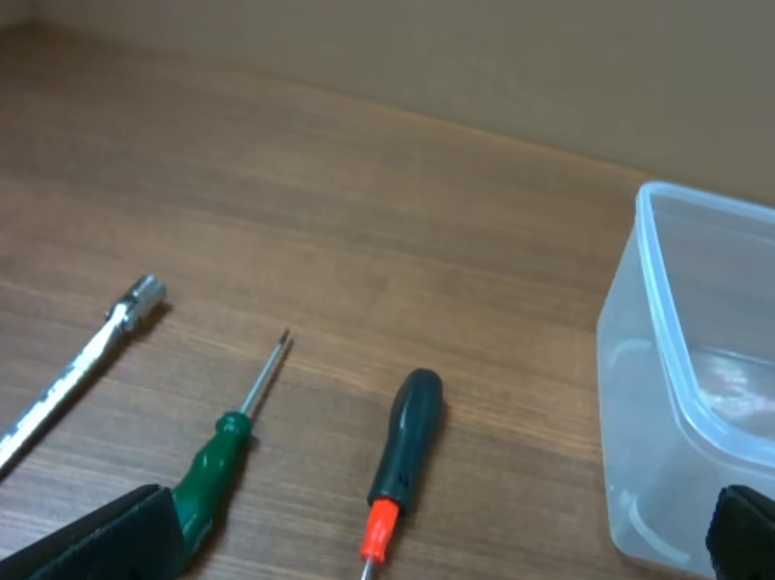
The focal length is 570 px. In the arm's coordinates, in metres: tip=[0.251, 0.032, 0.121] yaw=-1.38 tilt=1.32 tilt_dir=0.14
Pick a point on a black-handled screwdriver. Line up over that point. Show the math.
Black-handled screwdriver: pixel (419, 400)
Spot straight below the gripper: below the image
Gap right in the image ≈ 0.009 m
Gap up in the image ≈ 0.127 m
Image right, in the arm's axes = (cos(yaw), sin(yaw)) = (cos(-1.38), sin(-1.38)) = (0.190, -0.982)
Image up, in the arm's axes = (-sin(yaw), cos(yaw)) = (0.982, 0.190)
Move = gap right * image right + gap up * image up = 0.009 * (0.190, -0.982) + 0.127 * (0.982, 0.190) = (0.126, 0.015) m
Goal = tip + move = (0.251, 0.032) + (0.126, 0.015) = (0.377, 0.047) m
Distance to move = sqrt(0.126^2 + 0.015^2) = 0.127 m
Lined up already (within 0.02 m)? 0.127 >= 0.02, so no
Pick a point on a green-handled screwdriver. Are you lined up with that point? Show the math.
Green-handled screwdriver: pixel (207, 483)
Spot straight below the gripper: below the image
Gap right in the image ≈ -0.073 m
Gap up in the image ≈ 0.074 m
Image right, in the arm's axes = (cos(yaw), sin(yaw)) = (cos(-1.38), sin(-1.38)) = (0.190, -0.982)
Image up, in the arm's axes = (-sin(yaw), cos(yaw)) = (0.982, 0.190)
Move = gap right * image right + gap up * image up = -0.073 * (0.190, -0.982) + 0.074 * (0.982, 0.190) = (0.059, 0.086) m
Goal = tip + move = (0.251, 0.032) + (0.059, 0.086) = (0.310, 0.118) m
Distance to move = sqrt(0.059^2 + 0.086^2) = 0.104 m
Lined up (within 0.02 m)? 0.104 >= 0.02, so no
